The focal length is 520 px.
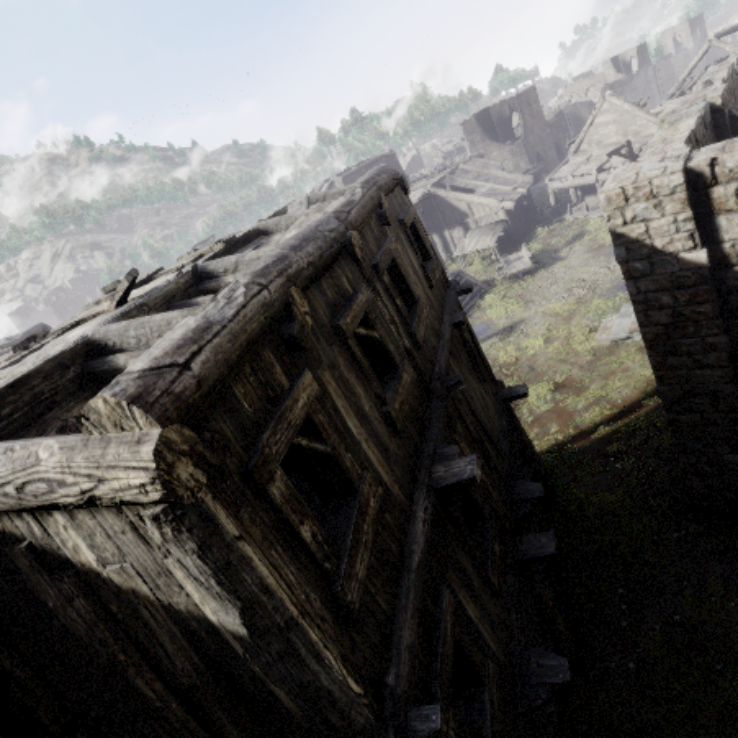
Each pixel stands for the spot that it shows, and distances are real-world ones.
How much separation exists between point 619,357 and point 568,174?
20115 millimetres

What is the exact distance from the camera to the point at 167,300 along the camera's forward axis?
6.58 meters

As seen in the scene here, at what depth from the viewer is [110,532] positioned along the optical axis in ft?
10.3

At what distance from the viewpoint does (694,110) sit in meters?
10.6

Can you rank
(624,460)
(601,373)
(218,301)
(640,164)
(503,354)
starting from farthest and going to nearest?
(503,354) > (601,373) > (624,460) > (640,164) > (218,301)

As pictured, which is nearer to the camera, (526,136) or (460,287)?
(460,287)

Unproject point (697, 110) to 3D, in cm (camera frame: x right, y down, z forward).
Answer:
(678, -534, 1051)

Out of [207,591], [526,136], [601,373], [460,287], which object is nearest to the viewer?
[207,591]

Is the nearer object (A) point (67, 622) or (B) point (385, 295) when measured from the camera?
(A) point (67, 622)

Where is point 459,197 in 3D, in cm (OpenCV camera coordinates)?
(638, -1222, 3659)

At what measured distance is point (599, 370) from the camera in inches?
745

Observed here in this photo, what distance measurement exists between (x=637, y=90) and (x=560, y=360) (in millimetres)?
75805

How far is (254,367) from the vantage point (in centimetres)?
398

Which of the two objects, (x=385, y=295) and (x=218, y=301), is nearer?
(x=218, y=301)

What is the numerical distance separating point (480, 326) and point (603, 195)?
17.9 meters

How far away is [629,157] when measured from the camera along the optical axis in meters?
26.1

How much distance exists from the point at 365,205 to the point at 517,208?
3232 centimetres

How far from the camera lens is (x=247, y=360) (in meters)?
3.92

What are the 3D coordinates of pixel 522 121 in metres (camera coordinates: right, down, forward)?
(15.34, -24.69, 51.09)

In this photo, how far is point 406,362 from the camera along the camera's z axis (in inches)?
272

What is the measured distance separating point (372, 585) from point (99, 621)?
1990 millimetres

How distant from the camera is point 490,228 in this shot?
35.8 metres

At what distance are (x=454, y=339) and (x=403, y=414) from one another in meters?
4.09
